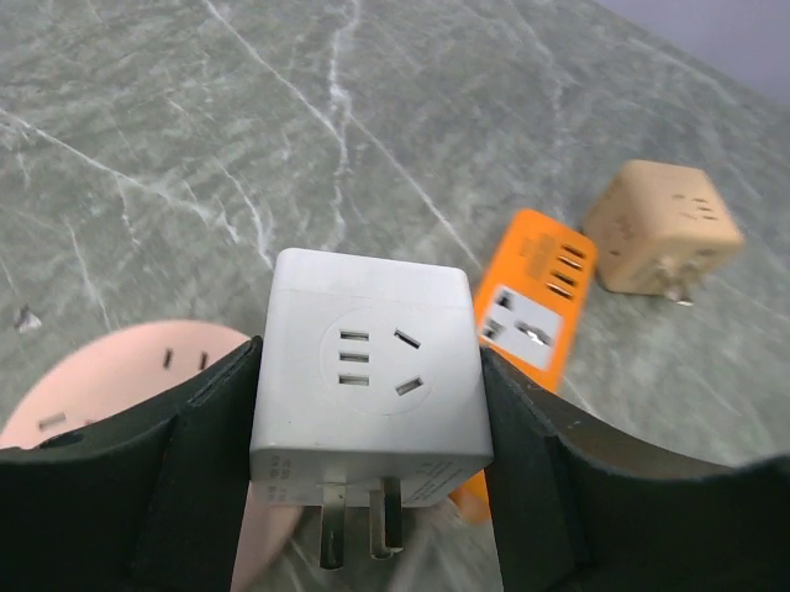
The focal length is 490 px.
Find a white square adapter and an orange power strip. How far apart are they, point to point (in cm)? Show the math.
White square adapter: at (372, 413), depth ≈ 11.6 cm
Orange power strip: at (531, 295), depth ≈ 23.3 cm
Difference in the image plane ≈ 7.7 cm
Depth difference = 23.3 − 11.6 = 11.7 cm
Straight-line distance = √(difference in the image plane² + depth difference²) = √(7.7² + 11.7²) = 14.0 cm
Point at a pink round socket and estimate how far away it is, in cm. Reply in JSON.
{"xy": [136, 363], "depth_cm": 17.5}
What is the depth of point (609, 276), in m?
0.282
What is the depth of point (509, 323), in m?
0.221
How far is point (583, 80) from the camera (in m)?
0.425
